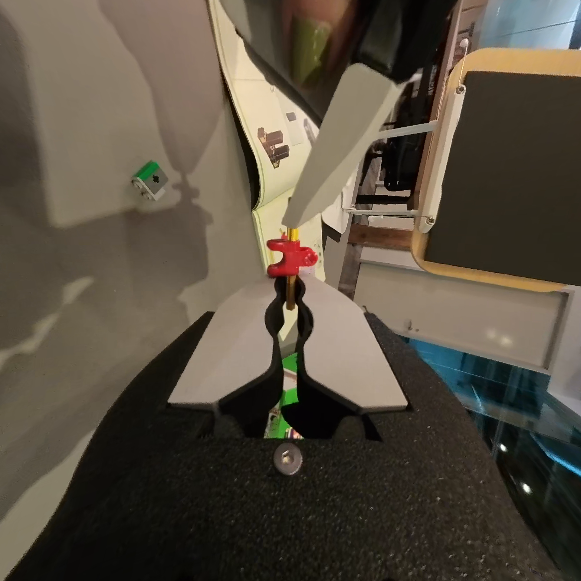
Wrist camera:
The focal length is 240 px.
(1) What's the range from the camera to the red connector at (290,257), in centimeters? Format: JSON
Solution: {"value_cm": 11.0}
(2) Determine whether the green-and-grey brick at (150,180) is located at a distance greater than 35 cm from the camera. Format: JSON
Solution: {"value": false}
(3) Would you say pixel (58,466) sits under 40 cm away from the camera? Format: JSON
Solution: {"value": true}
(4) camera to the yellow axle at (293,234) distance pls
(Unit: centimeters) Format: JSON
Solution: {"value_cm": 10.8}
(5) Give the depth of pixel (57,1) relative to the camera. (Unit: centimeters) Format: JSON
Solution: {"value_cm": 11.0}
